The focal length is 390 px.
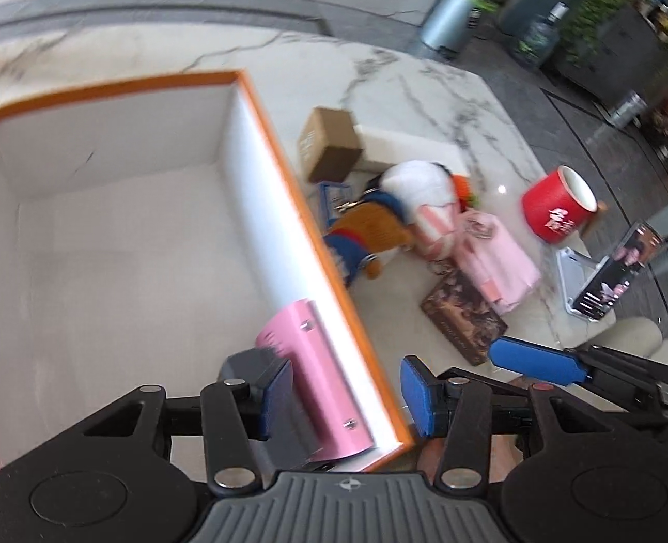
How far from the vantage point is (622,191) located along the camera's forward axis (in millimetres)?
1923

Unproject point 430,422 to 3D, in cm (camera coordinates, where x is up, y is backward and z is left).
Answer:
(-4.6, -10.8, -2.9)

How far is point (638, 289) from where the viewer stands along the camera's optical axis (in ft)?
4.88

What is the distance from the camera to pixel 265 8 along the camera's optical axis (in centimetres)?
130.8

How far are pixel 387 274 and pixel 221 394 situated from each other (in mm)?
298

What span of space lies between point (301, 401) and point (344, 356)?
0.04 m

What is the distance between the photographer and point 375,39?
1.48 m

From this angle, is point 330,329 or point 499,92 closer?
point 330,329

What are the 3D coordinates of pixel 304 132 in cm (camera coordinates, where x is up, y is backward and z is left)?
(14.8, -39.3, 3.3)

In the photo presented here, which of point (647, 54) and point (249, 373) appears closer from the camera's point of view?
point (249, 373)

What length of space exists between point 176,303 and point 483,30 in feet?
8.63

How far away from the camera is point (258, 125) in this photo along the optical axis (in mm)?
259

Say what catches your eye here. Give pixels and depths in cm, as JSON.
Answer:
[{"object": "phone stand", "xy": [568, 270], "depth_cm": 49.8}, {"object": "red cylinder tin", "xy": [558, 205], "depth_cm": 46.1}, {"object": "pink flat case", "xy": [315, 378], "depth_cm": 22.2}]

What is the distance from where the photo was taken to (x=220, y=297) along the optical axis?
305 mm

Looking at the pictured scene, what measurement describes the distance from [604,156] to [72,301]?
111.78 inches

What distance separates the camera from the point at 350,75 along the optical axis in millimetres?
529

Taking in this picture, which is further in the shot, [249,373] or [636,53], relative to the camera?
[636,53]

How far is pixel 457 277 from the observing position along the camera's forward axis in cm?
37.9
